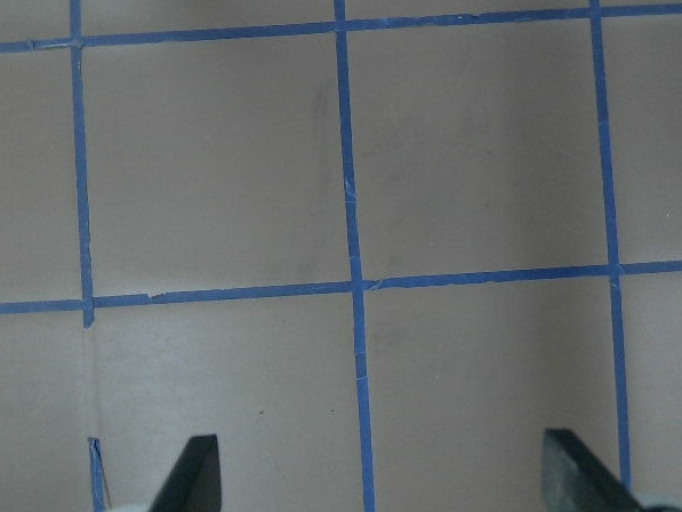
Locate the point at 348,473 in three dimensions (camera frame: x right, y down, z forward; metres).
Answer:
(0.007, 0.199, 0.487)

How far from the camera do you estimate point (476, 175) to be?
0.490 m

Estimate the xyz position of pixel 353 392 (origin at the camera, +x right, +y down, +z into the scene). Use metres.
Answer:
(0.011, 0.125, 0.487)

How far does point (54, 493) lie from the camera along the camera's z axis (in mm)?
482

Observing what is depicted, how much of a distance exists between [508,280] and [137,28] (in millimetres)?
412

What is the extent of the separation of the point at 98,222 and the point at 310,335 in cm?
21.8

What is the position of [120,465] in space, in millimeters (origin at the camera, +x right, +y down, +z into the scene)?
(-201, 191, 483)

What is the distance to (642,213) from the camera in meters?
0.492

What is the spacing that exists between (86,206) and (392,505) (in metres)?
0.391

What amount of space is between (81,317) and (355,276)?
252mm

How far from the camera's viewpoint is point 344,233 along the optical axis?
0.487 m

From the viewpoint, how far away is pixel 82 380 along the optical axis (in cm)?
48.2

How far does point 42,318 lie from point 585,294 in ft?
1.631

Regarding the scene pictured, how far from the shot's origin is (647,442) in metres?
0.492

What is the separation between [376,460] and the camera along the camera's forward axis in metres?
0.488

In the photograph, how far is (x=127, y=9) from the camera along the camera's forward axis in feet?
1.589

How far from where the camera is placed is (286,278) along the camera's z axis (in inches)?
19.15

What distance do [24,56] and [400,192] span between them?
1.202 feet
